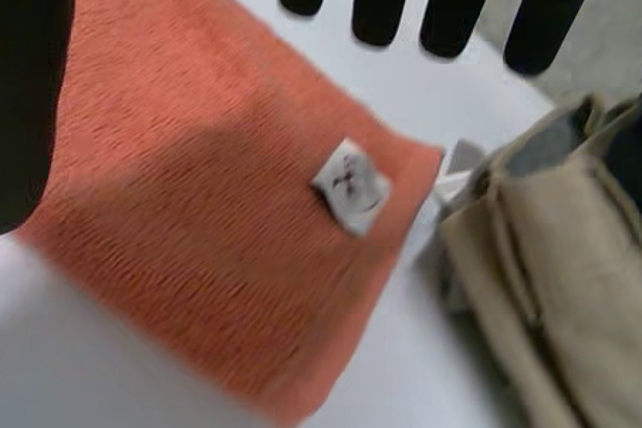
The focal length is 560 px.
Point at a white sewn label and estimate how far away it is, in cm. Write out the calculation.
Pixel: (350, 182)
Edge pixels: (328, 161), (376, 215)
Apparent span = √((376 - 328)² + (215 - 161)²) = 72 px
Actual span ≈ 3.4 cm
Distance = focal length · actual span / apparent span = 560 · 3.4 / 72 = 26.4 cm
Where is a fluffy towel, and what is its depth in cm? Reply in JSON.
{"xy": [179, 211], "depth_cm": 20.6}
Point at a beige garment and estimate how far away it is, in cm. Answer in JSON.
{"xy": [634, 386], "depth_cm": 17.8}
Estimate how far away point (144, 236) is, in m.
0.191
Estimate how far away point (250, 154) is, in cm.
24.6
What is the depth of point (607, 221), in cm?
17.5
